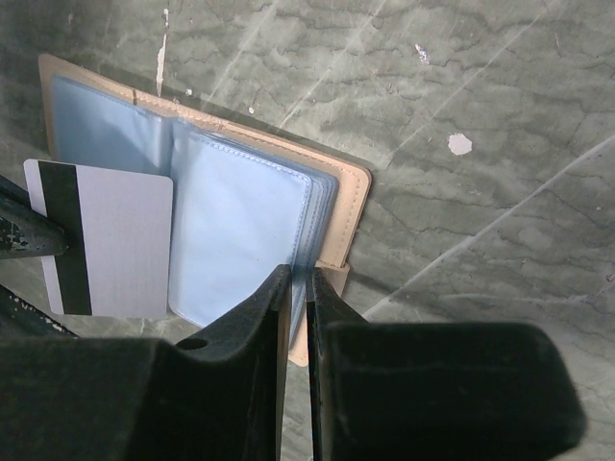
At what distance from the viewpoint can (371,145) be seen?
0.13 meters

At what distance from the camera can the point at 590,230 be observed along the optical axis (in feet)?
0.38

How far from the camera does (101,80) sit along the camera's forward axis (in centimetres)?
16.2

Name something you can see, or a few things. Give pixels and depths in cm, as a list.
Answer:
- grey credit card (121, 244): 16.5 cm
- tan cover (351, 197): 13.9 cm

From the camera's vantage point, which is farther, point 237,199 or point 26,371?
point 237,199

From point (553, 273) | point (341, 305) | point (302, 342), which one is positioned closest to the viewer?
point (341, 305)

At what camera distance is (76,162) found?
0.18 metres

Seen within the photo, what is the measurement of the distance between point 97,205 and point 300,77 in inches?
3.83

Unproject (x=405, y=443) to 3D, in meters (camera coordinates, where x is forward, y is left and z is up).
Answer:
(0.029, -0.007, -0.016)

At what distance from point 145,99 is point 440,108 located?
0.12 m

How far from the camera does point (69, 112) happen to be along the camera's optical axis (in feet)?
0.55

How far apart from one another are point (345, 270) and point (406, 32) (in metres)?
0.09

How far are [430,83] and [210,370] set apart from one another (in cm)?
10.6

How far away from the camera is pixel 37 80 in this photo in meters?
0.18

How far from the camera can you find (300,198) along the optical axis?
0.14 metres

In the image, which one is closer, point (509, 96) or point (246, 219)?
point (509, 96)

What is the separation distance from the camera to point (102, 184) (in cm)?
14.9

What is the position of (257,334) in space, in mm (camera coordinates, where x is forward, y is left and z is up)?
(80, 12, -23)
